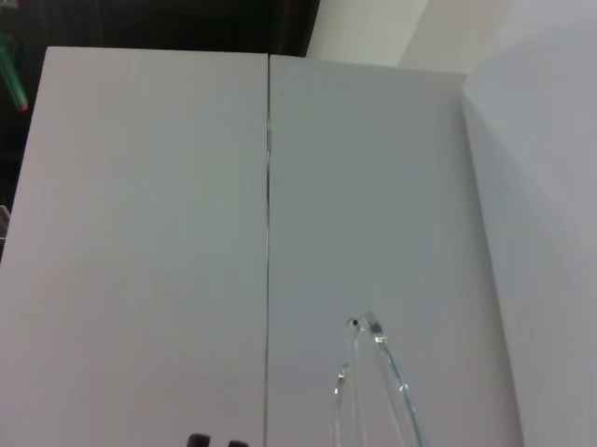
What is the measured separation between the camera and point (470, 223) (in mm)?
984

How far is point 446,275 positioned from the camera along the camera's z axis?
0.93 meters

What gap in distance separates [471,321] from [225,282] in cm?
39.4

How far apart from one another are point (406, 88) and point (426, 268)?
374mm

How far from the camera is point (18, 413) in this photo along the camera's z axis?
0.73 meters

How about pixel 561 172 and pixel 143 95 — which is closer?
pixel 561 172

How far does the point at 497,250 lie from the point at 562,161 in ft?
0.65

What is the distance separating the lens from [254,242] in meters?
0.89

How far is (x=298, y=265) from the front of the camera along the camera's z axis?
88.8 centimetres

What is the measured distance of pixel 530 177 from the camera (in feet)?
2.83

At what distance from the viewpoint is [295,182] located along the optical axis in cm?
95.5

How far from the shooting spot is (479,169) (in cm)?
101.4

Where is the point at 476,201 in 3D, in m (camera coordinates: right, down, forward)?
(0.304, -0.041, 1.006)

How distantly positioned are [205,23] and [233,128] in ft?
9.45

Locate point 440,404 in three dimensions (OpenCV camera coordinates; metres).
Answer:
(0.199, 0.264, 0.834)

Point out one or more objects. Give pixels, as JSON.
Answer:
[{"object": "glasses", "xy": [377, 382]}]

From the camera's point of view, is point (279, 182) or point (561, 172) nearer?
point (561, 172)
